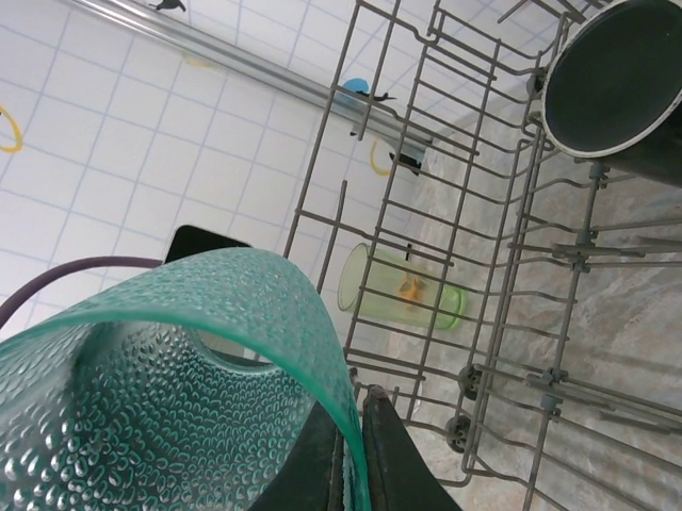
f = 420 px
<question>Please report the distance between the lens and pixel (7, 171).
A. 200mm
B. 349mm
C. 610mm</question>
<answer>C.</answer>
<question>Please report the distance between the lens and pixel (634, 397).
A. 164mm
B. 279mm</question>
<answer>B.</answer>
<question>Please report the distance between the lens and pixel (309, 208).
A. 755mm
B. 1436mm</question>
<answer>A.</answer>
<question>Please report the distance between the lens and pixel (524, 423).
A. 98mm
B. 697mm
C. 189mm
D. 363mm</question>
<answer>D.</answer>
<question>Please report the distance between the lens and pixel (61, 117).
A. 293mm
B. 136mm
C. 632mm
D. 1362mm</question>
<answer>C.</answer>
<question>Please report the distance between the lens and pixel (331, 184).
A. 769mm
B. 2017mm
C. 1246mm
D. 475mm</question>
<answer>A.</answer>
